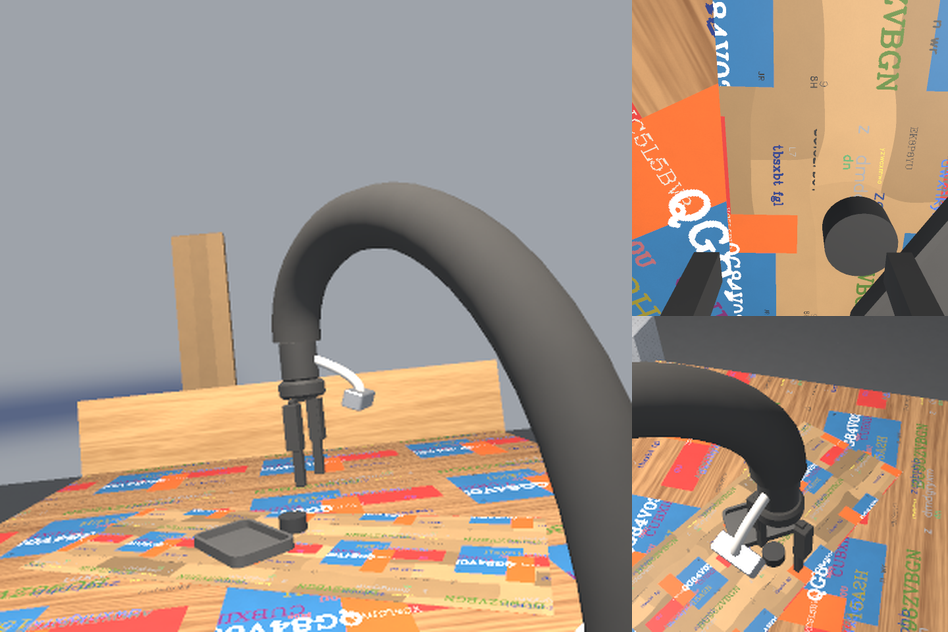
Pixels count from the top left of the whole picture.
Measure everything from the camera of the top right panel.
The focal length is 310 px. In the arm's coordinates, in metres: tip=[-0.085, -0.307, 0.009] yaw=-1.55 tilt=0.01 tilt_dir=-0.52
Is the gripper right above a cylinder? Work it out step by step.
Cylinder: pixel (858, 236)
Going straight down, the gripper lands at: (802, 195)
Offset right in the image: about 0.030 m
Offset up in the image: about -0.015 m
Image right, in the arm's axes = (cos(yaw), sin(yaw)) = (cos(-1.55), sin(-1.55)) = (0.021, -1.000)
Image up, in the arm's axes = (-sin(yaw), cos(yaw)) = (1.000, 0.021)
Move = offset right * image right + offset up * image up = 0.030 * (0.021, -1.000) + (-0.015) * (1.000, 0.021) = (-0.014, -0.030) m
Target = tip + move = (-0.085, -0.307) + (-0.014, -0.030) = (-0.099, -0.337) m
Length of the move = sqrt((-0.014)^2 + (-0.030)^2) = 0.033 m
Lined up (within 0.02 m)? 0.033 >= 0.02, so no
